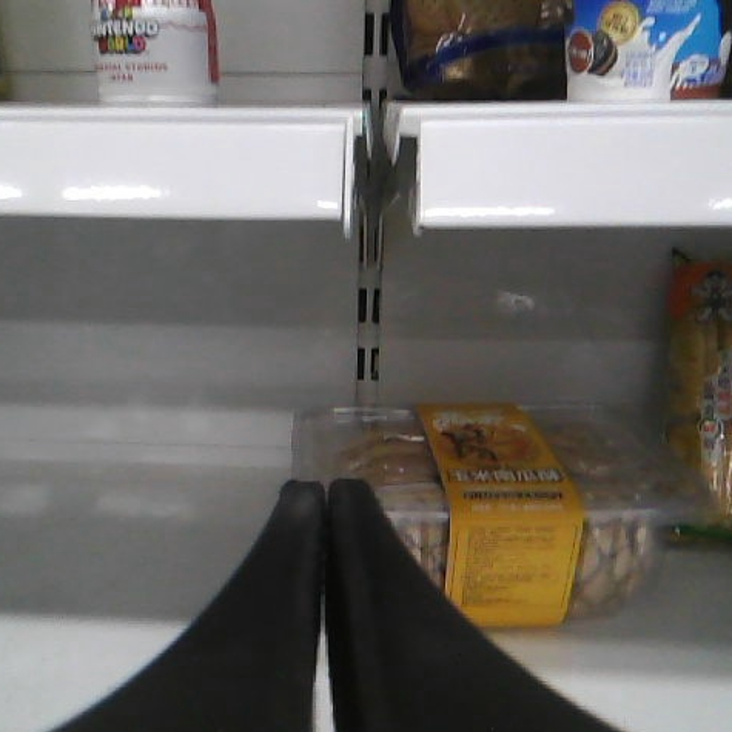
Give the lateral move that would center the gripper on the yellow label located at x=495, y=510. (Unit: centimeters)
9.4 right
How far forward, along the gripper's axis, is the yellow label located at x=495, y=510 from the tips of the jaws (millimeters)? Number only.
259
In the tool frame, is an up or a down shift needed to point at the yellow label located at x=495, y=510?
down
